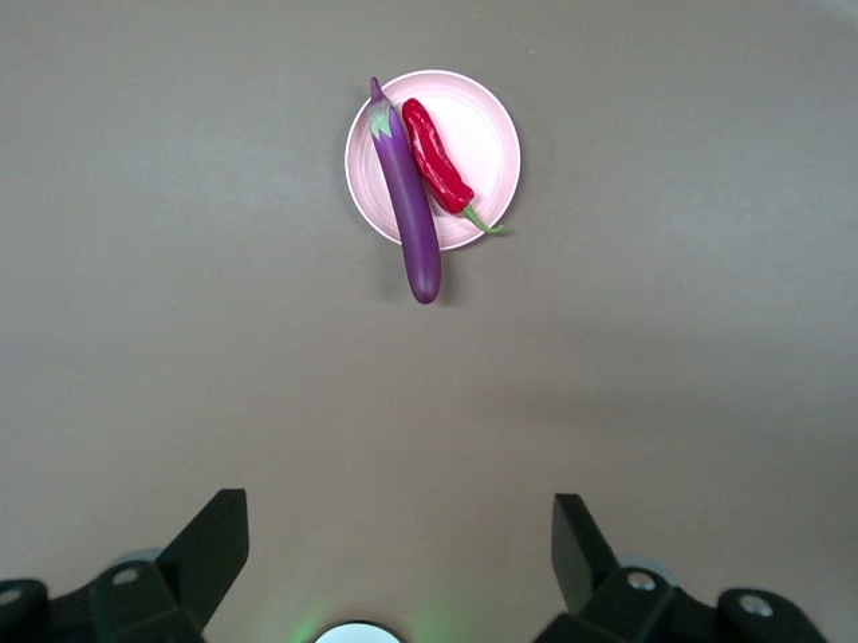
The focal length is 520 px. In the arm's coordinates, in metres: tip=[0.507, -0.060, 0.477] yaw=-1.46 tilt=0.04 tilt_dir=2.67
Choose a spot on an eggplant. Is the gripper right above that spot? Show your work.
Eggplant: at (409, 200)
Where the gripper would land: (434, 329)
Error right in the picture ≈ -0.022 m
Error up in the picture ≈ 0.149 m
Picture right, in the arm's axes = (cos(yaw), sin(yaw)) = (cos(-1.46), sin(-1.46)) = (0.111, -0.994)
Picture up, in the arm's axes = (-sin(yaw), cos(yaw)) = (0.994, 0.111)
Move = error right × picture right + error up × picture up = -0.022 × (0.111, -0.994) + 0.149 × (0.994, 0.111) = (0.146, 0.038) m
Target = tip + move = (0.507, -0.060) + (0.146, 0.038) = (0.653, -0.022) m
Distance to move = √(0.146² + 0.038²) = 0.151 m
Lined up (within 0.02 m)? 0.151 ≥ 0.02, so no
